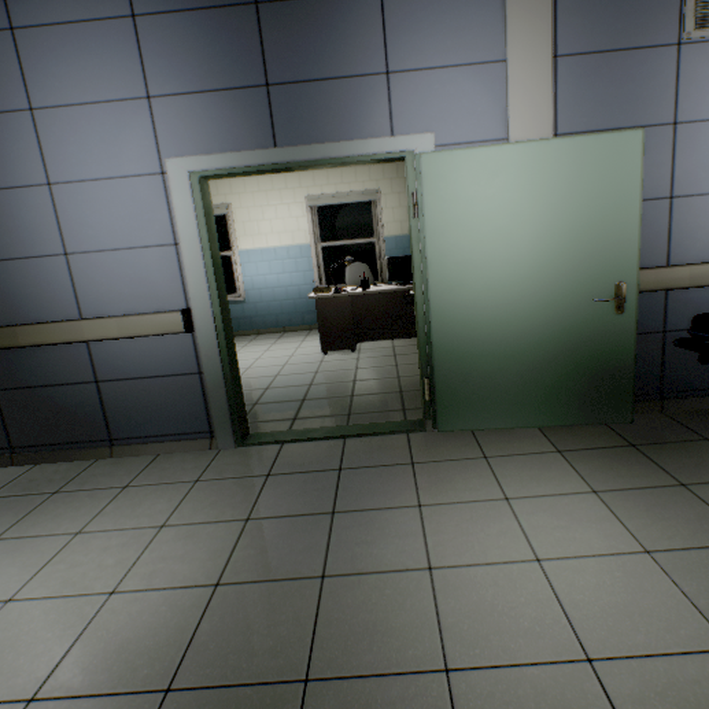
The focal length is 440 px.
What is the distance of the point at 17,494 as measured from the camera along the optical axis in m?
3.25

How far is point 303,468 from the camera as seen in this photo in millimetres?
3138

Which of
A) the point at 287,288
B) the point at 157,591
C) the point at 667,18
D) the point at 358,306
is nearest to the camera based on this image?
the point at 157,591

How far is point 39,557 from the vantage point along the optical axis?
98.7 inches

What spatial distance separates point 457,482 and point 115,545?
199cm

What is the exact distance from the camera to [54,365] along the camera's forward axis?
3.52 meters

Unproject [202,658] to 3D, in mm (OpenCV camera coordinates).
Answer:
(-579, 1167, 1755)

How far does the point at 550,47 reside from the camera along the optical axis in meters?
2.76

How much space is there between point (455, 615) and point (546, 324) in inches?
80.4

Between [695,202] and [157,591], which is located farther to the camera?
[695,202]

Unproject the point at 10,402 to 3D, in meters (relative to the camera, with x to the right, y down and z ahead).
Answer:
(-2.70, 0.37, 3.62)

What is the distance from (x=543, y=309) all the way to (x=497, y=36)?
1.84 m

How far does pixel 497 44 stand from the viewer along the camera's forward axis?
2803 millimetres

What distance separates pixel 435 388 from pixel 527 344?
74 cm

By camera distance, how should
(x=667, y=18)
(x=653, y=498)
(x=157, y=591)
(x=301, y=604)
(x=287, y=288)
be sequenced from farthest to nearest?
(x=287, y=288)
(x=667, y=18)
(x=653, y=498)
(x=157, y=591)
(x=301, y=604)

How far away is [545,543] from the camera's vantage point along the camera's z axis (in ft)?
6.94

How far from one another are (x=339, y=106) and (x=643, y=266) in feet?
8.09

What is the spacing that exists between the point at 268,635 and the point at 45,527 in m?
1.81

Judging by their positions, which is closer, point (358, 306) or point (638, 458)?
point (638, 458)

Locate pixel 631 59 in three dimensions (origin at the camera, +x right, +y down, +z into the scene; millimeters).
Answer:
(1852, -1968, 2778)

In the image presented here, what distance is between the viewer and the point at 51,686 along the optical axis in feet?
5.67

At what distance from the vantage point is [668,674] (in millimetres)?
1454

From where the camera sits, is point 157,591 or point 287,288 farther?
point 287,288
